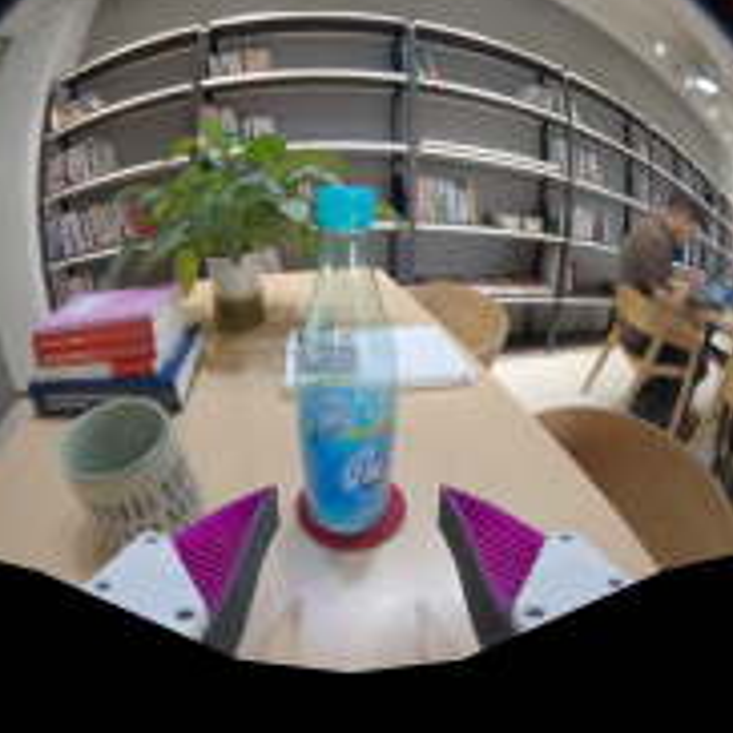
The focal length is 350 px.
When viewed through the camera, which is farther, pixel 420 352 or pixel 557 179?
pixel 557 179

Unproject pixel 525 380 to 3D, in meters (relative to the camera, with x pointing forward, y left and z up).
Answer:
(1.950, -0.949, -0.089)

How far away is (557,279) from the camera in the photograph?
2070 mm

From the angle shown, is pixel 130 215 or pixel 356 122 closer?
pixel 130 215

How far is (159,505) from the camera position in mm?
191

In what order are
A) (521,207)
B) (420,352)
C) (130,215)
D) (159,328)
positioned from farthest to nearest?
1. (521,207)
2. (130,215)
3. (420,352)
4. (159,328)

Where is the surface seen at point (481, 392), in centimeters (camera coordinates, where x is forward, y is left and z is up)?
(44.0, -14.9, -3.4)

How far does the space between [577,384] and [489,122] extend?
175.2 cm

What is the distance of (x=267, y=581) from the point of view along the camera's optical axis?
0.677ft

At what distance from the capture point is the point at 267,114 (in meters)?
1.54

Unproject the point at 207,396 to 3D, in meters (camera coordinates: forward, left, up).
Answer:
(0.413, 0.200, -0.039)

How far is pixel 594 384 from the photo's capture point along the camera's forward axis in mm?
1890

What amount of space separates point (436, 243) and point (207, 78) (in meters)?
1.73

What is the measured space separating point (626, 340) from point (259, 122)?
2.16 metres

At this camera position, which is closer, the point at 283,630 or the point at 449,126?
the point at 283,630

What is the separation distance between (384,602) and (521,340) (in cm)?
252.7

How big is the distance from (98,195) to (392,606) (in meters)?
2.41

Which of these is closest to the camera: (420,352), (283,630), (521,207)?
(283,630)

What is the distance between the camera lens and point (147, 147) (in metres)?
1.44

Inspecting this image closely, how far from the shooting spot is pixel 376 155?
1.78 meters

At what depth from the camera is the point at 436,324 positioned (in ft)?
2.13

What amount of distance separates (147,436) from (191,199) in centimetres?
41.3

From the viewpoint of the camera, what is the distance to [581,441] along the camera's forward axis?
0.44 meters
